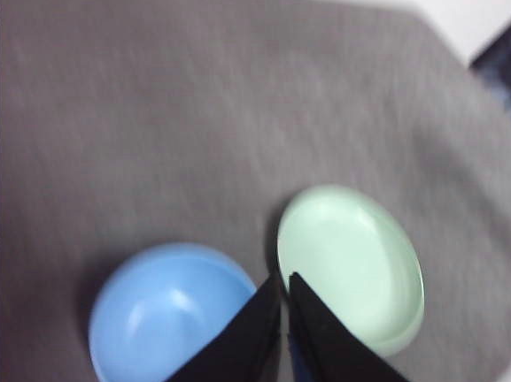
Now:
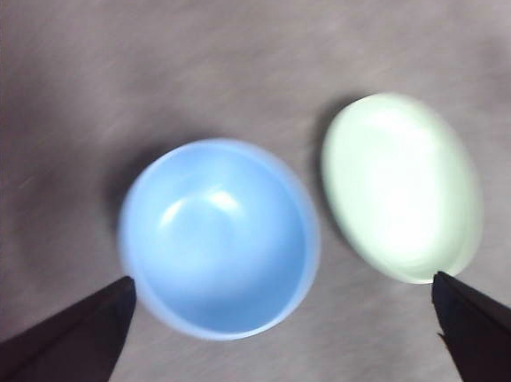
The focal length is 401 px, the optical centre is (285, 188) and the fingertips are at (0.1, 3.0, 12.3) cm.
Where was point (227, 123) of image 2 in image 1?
[186, 229]
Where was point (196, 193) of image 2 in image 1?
[157, 299]
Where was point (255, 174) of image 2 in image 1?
[210, 274]
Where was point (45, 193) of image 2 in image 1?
[24, 311]
